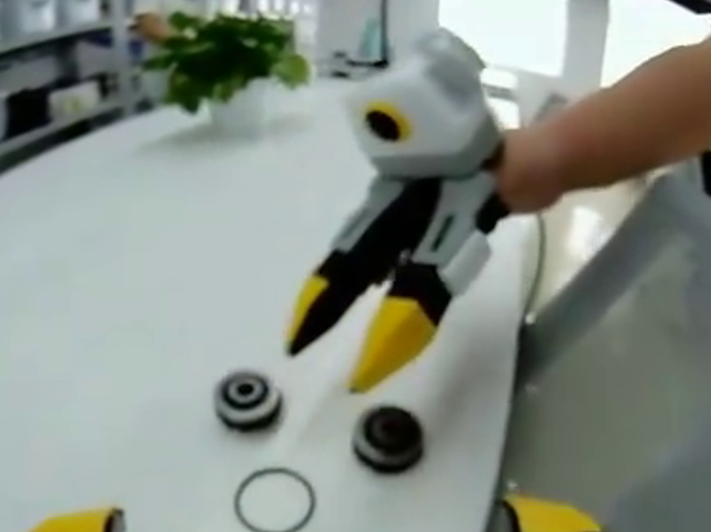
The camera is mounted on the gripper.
Measured from the camera, pixel (103, 38) is 212 centimeters away.
The photo places pixel (461, 519) at a depth of 19 centimeters.
The camera is separated from pixel (246, 270) by 38 centimeters.
Measured from the camera, pixel (535, 192) is 24 centimeters away.
